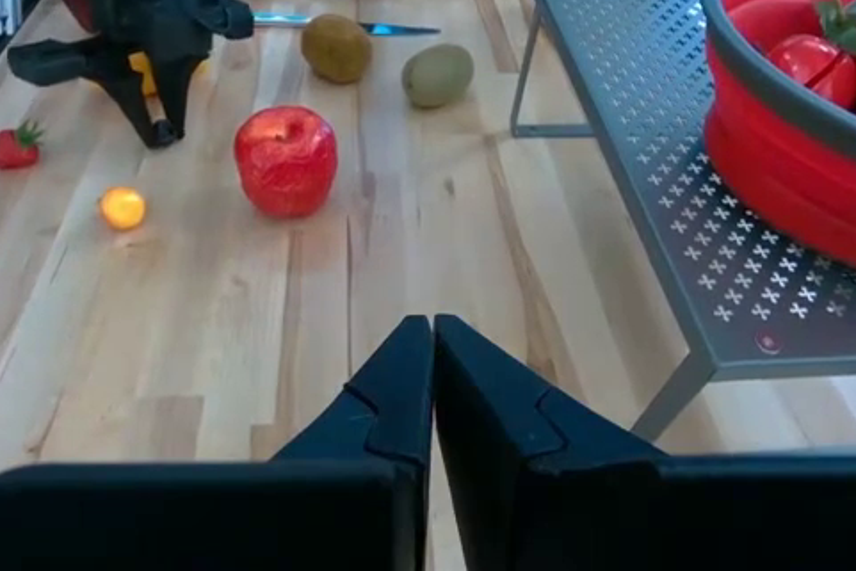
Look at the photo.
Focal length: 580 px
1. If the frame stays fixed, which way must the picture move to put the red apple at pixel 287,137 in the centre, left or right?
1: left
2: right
2
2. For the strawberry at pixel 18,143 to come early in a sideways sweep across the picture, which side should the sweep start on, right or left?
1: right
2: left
2
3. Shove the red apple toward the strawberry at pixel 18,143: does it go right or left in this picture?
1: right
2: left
2
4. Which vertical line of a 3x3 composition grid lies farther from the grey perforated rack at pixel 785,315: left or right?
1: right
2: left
2
